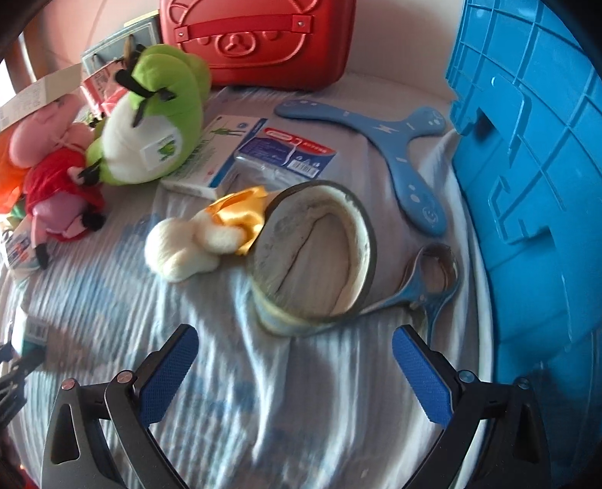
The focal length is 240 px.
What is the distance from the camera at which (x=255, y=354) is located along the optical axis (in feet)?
0.423

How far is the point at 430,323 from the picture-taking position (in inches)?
5.10

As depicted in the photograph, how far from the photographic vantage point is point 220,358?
0.413 feet

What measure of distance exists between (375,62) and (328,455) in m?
0.569

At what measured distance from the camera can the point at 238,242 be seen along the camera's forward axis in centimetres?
12.7

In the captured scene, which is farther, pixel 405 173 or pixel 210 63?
pixel 210 63

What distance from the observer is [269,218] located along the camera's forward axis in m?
0.138

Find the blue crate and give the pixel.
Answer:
[537, 180]

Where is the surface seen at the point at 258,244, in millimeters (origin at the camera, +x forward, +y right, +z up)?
(129, -24, 0)

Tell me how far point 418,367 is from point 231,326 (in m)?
0.109

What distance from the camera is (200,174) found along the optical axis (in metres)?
0.185

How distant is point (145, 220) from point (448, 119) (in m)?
0.434

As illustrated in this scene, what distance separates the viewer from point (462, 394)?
0.052 meters

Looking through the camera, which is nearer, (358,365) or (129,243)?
(358,365)

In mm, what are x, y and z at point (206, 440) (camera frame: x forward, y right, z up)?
(100, -59, -122)

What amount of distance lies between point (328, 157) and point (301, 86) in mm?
182

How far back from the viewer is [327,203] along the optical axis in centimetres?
16.2

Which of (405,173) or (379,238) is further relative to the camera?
(405,173)

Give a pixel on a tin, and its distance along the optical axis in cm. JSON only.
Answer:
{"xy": [316, 256], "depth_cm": 16.2}
